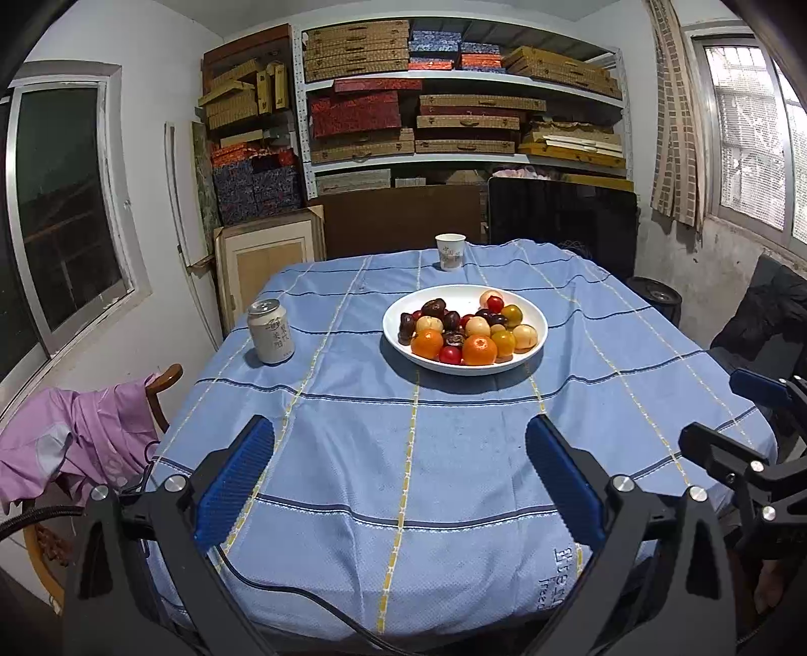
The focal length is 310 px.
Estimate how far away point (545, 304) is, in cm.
57.3
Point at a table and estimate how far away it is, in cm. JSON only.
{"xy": [403, 454], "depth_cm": 30.6}
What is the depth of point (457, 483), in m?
0.27
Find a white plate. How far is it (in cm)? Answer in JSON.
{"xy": [539, 328], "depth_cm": 44.6}
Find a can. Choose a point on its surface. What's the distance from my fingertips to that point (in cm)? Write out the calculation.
Where the fingertips would meet: pixel (398, 413), depth: about 13.1 cm
Can: pixel (271, 331), depth: about 43.7 cm
Forward = object depth - fingertip depth = 43.7 - 13.1 = 30.6 cm
Right of the fingertips: about -19.1 cm
Down from the fingertips: about -3.7 cm
Straight-line distance = sqrt(forward^2 + right^2 + down^2) = sqrt(30.6^2 + (-19.1)^2 + (-3.7)^2) = 36.3 cm
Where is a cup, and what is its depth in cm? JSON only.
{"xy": [450, 252], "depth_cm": 73.1}
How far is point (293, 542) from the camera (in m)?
0.21
